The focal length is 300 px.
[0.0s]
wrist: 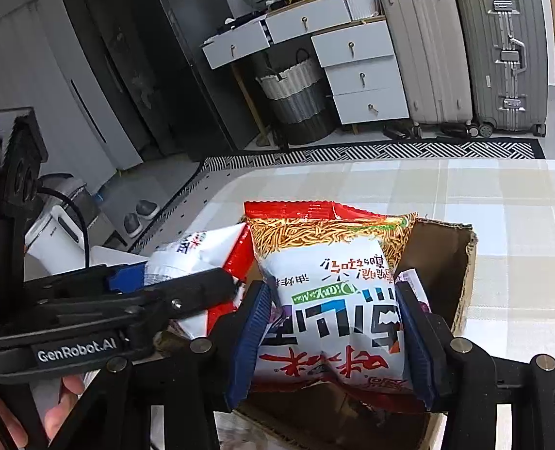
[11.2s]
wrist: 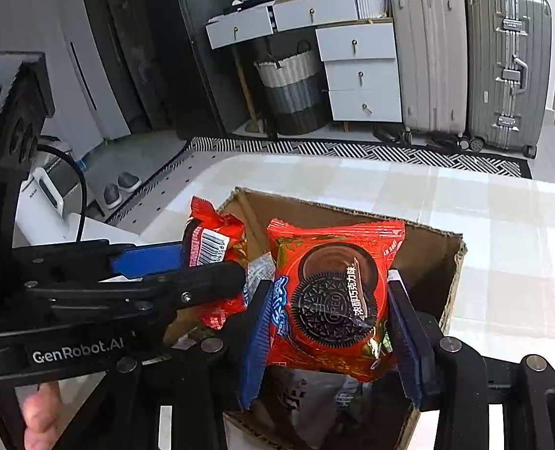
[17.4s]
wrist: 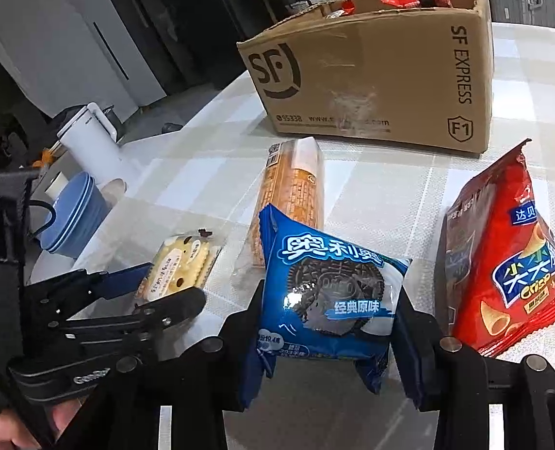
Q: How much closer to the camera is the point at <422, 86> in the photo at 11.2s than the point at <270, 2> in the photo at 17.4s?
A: 40.3 centimetres.
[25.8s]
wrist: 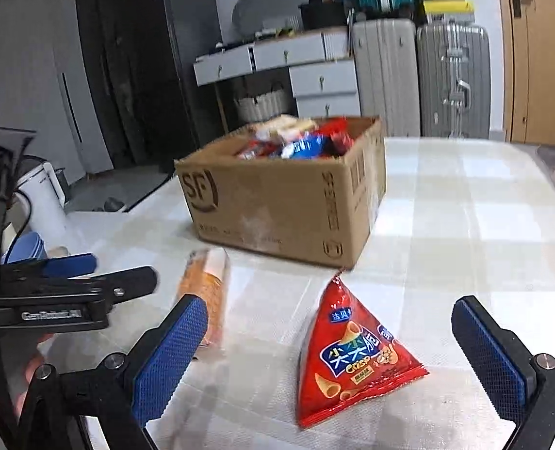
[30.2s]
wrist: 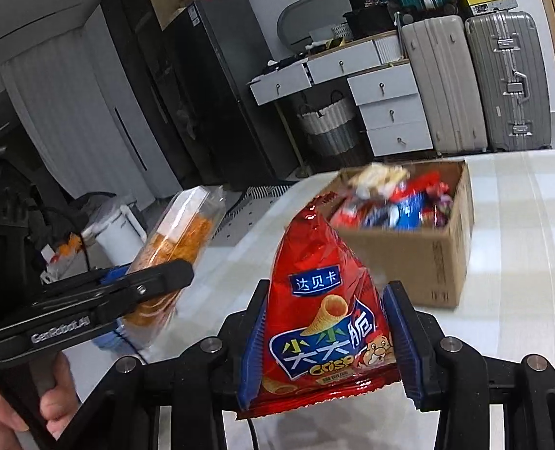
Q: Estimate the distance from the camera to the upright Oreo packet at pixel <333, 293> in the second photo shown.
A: 10.6 centimetres.
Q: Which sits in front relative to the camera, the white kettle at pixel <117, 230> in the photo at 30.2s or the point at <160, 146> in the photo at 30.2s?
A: The white kettle at pixel <117, 230> in the photo at 30.2s.
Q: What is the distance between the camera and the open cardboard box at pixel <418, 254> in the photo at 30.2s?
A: 26.1 centimetres.
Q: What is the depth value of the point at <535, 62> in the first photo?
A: 76.1 centimetres.
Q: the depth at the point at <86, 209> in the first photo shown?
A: 153.8 centimetres.
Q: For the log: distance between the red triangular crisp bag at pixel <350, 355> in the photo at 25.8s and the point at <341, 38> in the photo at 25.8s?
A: 162.2 centimetres.
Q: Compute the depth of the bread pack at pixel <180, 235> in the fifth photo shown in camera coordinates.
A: 19.6 centimetres.
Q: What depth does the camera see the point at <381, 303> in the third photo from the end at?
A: 9.2 centimetres.
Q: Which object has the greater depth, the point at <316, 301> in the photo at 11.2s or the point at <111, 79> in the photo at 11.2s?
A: The point at <111, 79> in the photo at 11.2s.
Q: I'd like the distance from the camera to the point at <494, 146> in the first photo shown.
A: 106.0 centimetres.
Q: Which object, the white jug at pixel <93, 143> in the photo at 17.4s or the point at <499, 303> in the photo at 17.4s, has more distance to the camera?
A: The white jug at pixel <93, 143> in the photo at 17.4s.
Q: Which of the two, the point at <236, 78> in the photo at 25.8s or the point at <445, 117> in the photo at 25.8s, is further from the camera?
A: The point at <236, 78> in the photo at 25.8s.
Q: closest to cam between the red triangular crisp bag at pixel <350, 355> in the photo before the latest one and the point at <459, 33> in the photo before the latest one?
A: The red triangular crisp bag at pixel <350, 355> in the photo before the latest one.
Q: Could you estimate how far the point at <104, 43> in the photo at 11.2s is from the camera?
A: 206.1 centimetres.
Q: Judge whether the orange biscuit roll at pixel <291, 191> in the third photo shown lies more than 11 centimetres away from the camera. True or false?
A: True.
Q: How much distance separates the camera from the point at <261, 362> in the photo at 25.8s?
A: 22.2 centimetres.
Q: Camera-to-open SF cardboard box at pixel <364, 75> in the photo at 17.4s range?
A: 18.1 centimetres.
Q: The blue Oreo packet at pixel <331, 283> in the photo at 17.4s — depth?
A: 9.7 centimetres.
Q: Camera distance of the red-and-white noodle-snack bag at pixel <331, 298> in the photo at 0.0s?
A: 9.7 centimetres.
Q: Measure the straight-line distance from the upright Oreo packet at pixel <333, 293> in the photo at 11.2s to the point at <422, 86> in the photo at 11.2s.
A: 137.0 centimetres.
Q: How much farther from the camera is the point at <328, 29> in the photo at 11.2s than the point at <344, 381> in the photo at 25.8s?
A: 99.6 centimetres.
